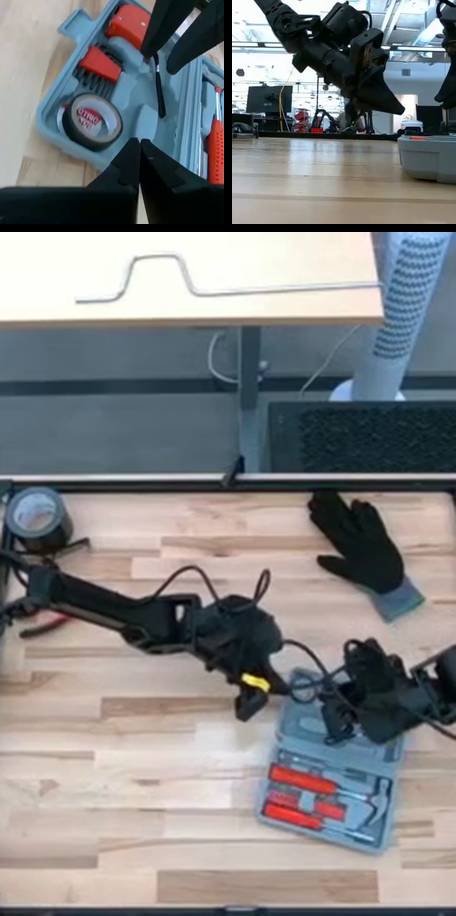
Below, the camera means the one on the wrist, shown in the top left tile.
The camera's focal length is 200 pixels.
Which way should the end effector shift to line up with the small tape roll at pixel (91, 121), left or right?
Left

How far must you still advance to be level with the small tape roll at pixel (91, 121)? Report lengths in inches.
2.0 in

